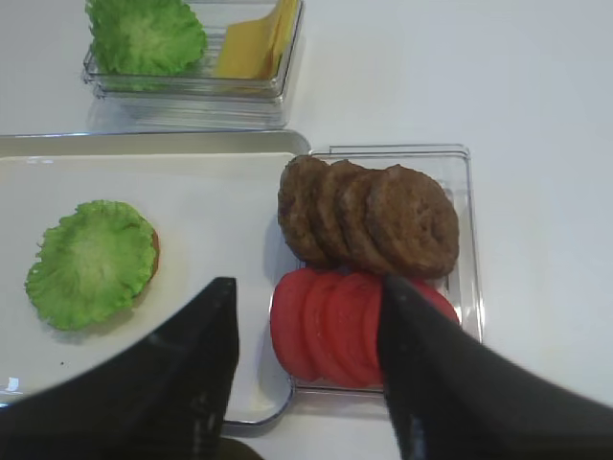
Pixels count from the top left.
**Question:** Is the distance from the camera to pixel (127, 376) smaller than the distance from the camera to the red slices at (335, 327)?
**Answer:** Yes.

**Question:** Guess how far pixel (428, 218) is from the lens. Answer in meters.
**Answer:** 0.372 m.

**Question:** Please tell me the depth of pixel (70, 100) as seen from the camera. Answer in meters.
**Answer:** 0.524 m.

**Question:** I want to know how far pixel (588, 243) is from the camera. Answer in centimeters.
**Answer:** 38.1 cm.

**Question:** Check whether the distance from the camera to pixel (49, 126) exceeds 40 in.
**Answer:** No.

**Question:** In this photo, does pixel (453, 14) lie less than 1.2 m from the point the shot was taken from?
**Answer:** Yes.

